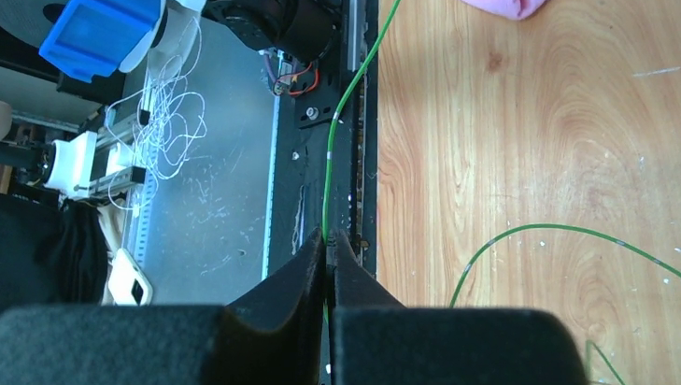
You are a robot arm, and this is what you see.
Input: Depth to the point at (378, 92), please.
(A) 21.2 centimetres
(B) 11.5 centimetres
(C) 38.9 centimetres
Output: (C) 38.9 centimetres
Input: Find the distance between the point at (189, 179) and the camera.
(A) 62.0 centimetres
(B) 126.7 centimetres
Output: (A) 62.0 centimetres
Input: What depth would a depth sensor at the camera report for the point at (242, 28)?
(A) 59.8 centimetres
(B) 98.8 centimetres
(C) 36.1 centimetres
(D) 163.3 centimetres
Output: (C) 36.1 centimetres
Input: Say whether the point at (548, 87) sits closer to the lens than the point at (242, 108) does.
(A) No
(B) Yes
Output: (B) Yes
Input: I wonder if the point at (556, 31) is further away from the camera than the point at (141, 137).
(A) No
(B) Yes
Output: (A) No
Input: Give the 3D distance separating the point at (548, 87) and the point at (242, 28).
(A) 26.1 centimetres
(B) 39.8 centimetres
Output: (A) 26.1 centimetres
